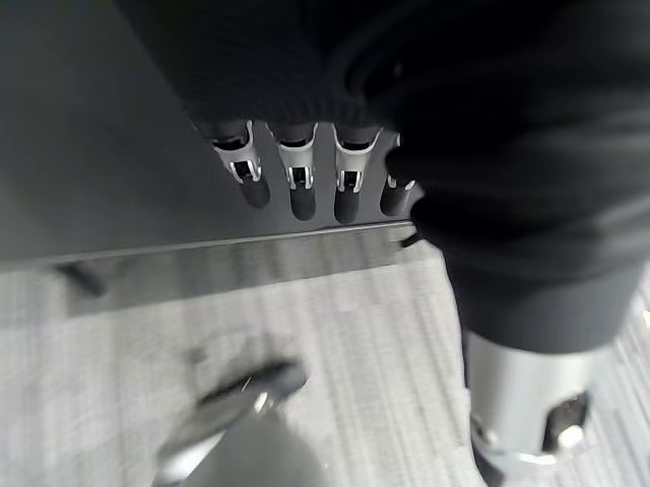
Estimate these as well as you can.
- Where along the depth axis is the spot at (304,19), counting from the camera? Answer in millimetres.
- The depth is 52 millimetres.
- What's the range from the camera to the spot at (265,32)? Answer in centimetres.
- About 5.6 centimetres.
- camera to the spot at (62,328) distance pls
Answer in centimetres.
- Somewhere near 51.6 centimetres.
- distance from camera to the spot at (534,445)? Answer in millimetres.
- It's about 72 millimetres away.
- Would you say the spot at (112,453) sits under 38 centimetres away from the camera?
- no
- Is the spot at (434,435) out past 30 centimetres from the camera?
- yes
